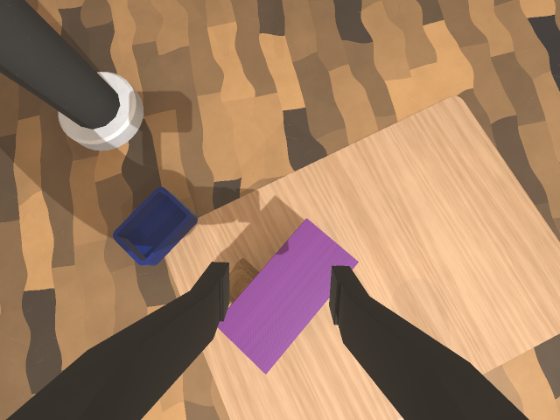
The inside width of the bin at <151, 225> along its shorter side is 0.041 m.
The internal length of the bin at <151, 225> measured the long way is 0.063 m.
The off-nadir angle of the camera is 12°.
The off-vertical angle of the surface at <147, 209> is 4°.
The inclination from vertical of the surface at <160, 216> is 90°.
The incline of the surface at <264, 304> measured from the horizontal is 0°.
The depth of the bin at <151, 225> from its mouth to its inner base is 0.020 m.
